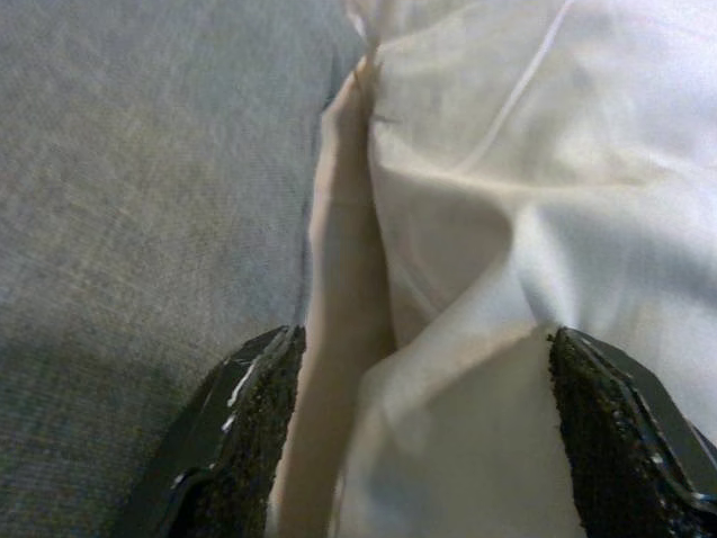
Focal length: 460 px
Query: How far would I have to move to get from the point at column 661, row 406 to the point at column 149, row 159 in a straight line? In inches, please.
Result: Just about 5.2 inches.
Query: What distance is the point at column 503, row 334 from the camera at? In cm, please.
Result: 11.6 centimeters, roughly.
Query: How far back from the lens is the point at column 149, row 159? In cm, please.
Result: Looks like 12.8 centimeters.
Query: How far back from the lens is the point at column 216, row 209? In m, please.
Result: The camera is 0.142 meters from the point at column 216, row 209.
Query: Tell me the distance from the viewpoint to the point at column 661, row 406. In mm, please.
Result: I'd estimate 78 millimeters.
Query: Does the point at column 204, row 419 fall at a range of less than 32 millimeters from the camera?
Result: No.
